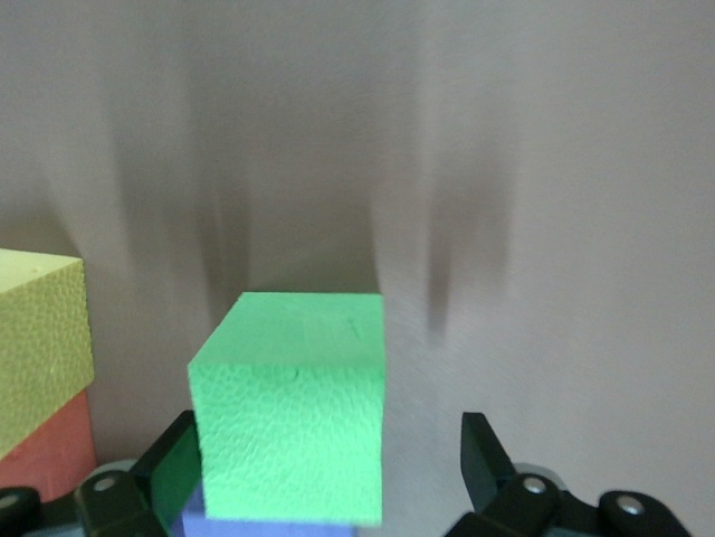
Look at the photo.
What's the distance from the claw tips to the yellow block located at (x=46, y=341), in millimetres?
120 millimetres away.
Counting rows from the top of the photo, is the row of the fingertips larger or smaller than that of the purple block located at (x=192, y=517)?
The row number is smaller for the fingertips.
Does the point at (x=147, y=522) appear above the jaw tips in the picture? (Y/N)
N.
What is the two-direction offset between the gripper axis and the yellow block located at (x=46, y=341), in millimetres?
Go 115 millimetres left and 34 millimetres up.
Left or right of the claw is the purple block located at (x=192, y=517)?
Left.
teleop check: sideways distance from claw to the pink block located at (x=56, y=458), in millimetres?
Should be 125 millimetres left.
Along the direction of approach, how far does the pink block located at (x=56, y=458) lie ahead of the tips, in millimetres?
Close to 24 millimetres.
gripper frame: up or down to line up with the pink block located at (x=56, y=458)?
Go down.
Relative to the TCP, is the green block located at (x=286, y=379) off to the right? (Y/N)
N
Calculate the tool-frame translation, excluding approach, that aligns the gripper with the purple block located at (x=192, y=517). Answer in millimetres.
You'd move 72 millimetres left and 60 millimetres down.
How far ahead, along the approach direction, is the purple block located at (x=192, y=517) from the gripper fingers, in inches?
Approximately 1.6 inches.
